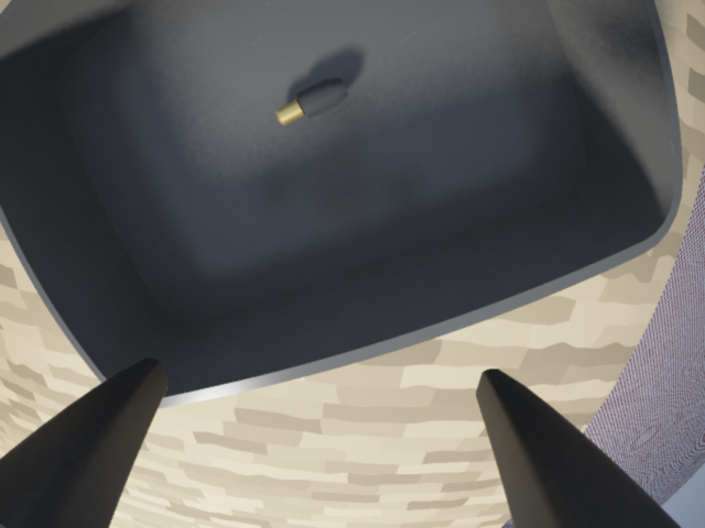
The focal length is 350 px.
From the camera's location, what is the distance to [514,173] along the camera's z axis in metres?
0.185

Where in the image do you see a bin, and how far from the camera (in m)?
[339, 202], 0.193 m

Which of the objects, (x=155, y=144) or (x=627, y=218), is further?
(x=155, y=144)

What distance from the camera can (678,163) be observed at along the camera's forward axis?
105 mm

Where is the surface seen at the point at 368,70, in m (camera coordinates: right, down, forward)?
(0.008, -0.100, 0.163)

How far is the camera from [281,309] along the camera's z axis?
0.198 metres

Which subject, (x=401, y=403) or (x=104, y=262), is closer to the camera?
(x=104, y=262)

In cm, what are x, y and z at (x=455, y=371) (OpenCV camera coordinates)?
(7.8, 8.2, 25.1)

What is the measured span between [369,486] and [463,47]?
39.2 centimetres

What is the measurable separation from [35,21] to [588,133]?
308 mm

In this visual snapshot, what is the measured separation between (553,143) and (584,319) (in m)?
0.144

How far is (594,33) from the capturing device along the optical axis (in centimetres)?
11.9

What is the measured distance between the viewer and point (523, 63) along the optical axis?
6.22 inches

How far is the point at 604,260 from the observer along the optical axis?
4.92 inches

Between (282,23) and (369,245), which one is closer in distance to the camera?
(282,23)

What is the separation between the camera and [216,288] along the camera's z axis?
21.6 cm

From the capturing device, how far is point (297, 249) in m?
0.205

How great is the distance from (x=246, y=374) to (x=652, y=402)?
7.554 ft

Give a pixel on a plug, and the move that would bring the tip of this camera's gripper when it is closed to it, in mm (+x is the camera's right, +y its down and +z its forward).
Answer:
(313, 100), offset (-7, -117, 50)
